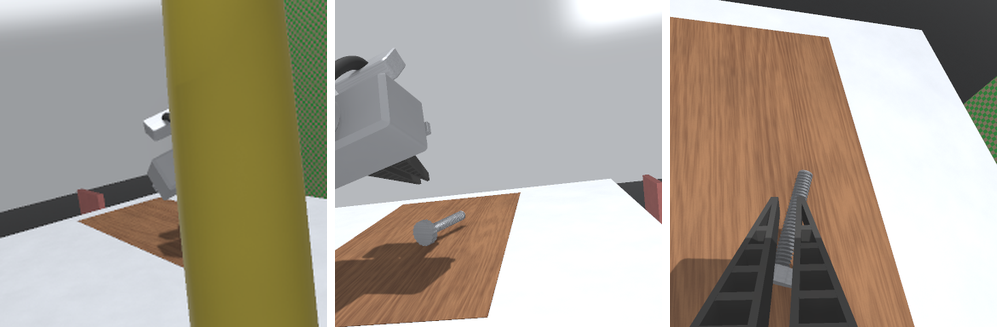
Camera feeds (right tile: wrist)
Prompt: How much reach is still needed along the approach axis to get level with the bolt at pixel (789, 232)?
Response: 2.6 centimeters.

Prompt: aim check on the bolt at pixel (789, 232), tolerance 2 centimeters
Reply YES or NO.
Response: NO.

